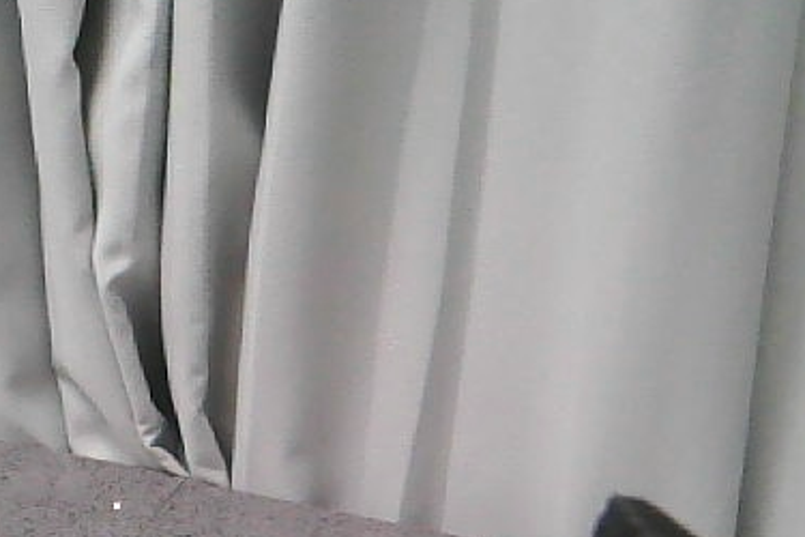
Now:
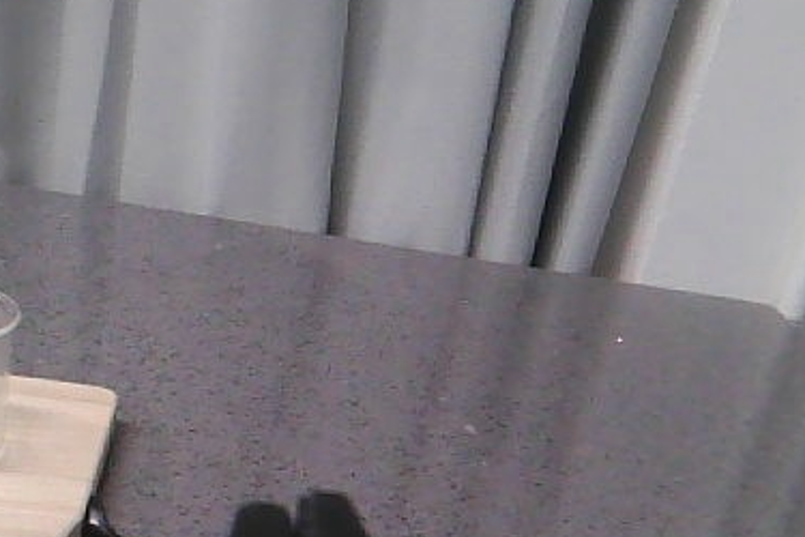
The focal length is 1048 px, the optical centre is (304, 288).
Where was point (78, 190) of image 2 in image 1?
[394, 514]
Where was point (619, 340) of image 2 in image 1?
out of view
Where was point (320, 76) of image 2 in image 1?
[724, 388]
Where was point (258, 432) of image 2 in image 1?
out of view
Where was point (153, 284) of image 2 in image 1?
out of view
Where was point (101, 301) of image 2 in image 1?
out of view
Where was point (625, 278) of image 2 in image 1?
out of view
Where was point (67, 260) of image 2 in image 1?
out of view
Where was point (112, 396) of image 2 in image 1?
out of view
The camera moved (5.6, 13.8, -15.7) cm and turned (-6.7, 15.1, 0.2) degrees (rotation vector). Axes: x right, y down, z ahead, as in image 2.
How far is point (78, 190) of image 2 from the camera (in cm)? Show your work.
Same point in image 1: (394, 514)
Lens distortion: small
Without the rotation = (394, 514) rotated by (6.7, -15.1, -0.2) degrees = (117, 390)
Parallax in y = 390 - 190 = 200 px
Pixels from centre = 390 - 288 = 102 px
Depth = (focal length · move down - pixels from centre · move ahead) / parallax = (1048 · 13.8 - 102 · (-15.7)) / 200 = (14462.4 - (-1601.4)) / 200 = 16063.8 / 200 = 80.3 cm
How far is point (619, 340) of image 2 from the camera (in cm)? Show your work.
Same point in image 1: out of view, so can't triangulate
Depth ≈ 69.0 cm
